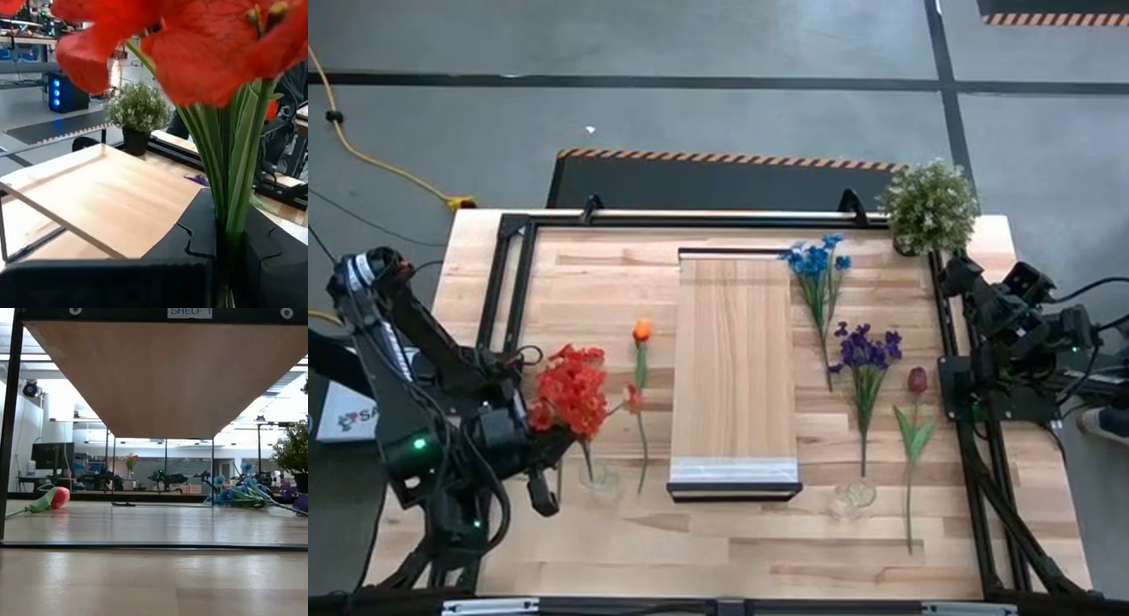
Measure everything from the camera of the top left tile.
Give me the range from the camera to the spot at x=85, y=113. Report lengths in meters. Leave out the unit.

3.773

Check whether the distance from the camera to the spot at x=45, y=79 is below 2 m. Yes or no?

No.

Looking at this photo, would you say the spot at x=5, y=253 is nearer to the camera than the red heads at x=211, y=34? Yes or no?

No.

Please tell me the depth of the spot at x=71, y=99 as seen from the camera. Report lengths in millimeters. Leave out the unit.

3688

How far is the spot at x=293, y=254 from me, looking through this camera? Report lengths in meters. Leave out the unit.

0.056

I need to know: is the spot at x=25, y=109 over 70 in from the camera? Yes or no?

Yes.

